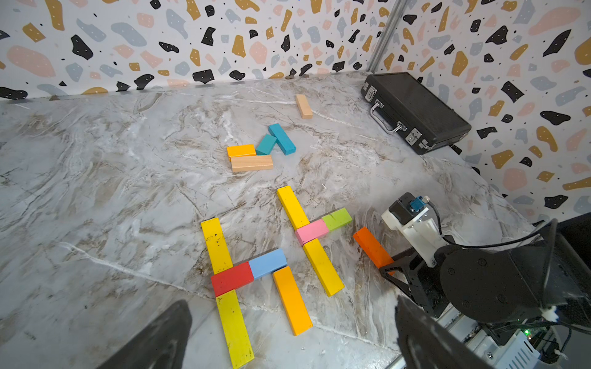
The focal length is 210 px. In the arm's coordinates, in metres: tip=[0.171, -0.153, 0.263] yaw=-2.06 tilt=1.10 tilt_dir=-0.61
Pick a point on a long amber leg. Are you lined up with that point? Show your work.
Long amber leg: pixel (292, 300)
Going straight down, the gripper lands at: (254, 336)
Gap right in the image ≈ 0.054 m
Gap up in the image ≈ 0.043 m
Image right, in the arm's axes = (cos(yaw), sin(yaw)) = (cos(-2.06), sin(-2.06)) = (-0.470, -0.883)
Image up, in the arm's axes = (-sin(yaw), cos(yaw)) = (0.883, -0.470)
Move = gap right × image right + gap up × image up = 0.054 × (-0.470, -0.883) + 0.043 × (0.883, -0.470) = (0.013, -0.068) m
Target = tip + move = (0.171, -0.153) + (0.013, -0.068) = (0.184, -0.221) m
Length of the move = √(0.013² + (-0.068)²) = 0.069 m
Lined up (within 0.02 m)? 0.069 ≥ 0.02, so no
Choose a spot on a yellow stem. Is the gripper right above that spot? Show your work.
Yellow stem: pixel (216, 244)
Going straight down, the gripper lands at: (254, 336)
Gap right in the image ≈ -0.074 m
Gap up in the image ≈ 0.118 m
Image right, in the arm's axes = (cos(yaw), sin(yaw)) = (cos(-2.06), sin(-2.06)) = (-0.470, -0.883)
Image up, in the arm's axes = (-sin(yaw), cos(yaw)) = (0.883, -0.470)
Move = gap right × image right + gap up × image up = -0.074 × (-0.470, -0.883) + 0.118 × (0.883, -0.470) = (0.139, 0.010) m
Target = tip + move = (0.171, -0.153) + (0.139, 0.010) = (0.310, -0.143) m
Length of the move = √(0.139² + 0.010²) = 0.139 m
Lined up (within 0.02 m)? 0.139 ≥ 0.02, so no
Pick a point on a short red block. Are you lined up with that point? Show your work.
Short red block: pixel (231, 277)
Going straight down, the gripper lands at: (254, 336)
Gap right in the image ≈ -0.042 m
Gap up in the image ≈ 0.071 m
Image right, in the arm's axes = (cos(yaw), sin(yaw)) = (cos(-2.06), sin(-2.06)) = (-0.470, -0.883)
Image up, in the arm's axes = (-sin(yaw), cos(yaw)) = (0.883, -0.470)
Move = gap right × image right + gap up × image up = -0.042 × (-0.470, -0.883) + 0.071 × (0.883, -0.470) = (0.082, 0.004) m
Target = tip + move = (0.171, -0.153) + (0.082, 0.004) = (0.253, -0.149) m
Length of the move = √(0.082² + 0.004²) = 0.082 m
Lined up (within 0.02 m)? 0.082 ≥ 0.02, so no
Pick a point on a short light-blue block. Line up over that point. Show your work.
Short light-blue block: pixel (268, 262)
Going straight down, the gripper lands at: (254, 336)
Gap right in the image ≈ 0.013 m
Gap up in the image ≈ 0.095 m
Image right, in the arm's axes = (cos(yaw), sin(yaw)) = (cos(-2.06), sin(-2.06)) = (-0.470, -0.883)
Image up, in the arm's axes = (-sin(yaw), cos(yaw)) = (0.883, -0.470)
Move = gap right × image right + gap up × image up = 0.013 × (-0.470, -0.883) + 0.095 × (0.883, -0.470) = (0.078, -0.056) m
Target = tip + move = (0.171, -0.153) + (0.078, -0.056) = (0.249, -0.209) m
Length of the move = √(0.078² + (-0.056)²) = 0.096 m
Lined up before moving (within 0.02 m)? 0.096 ≥ 0.02, so no
